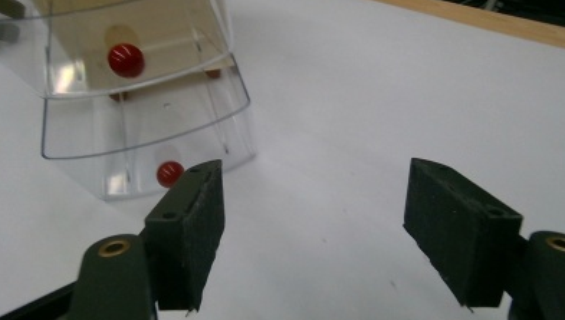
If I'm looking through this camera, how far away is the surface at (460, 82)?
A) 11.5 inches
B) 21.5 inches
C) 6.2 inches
A
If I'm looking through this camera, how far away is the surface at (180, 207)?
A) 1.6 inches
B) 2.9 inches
B
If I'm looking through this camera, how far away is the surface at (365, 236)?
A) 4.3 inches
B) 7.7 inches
B
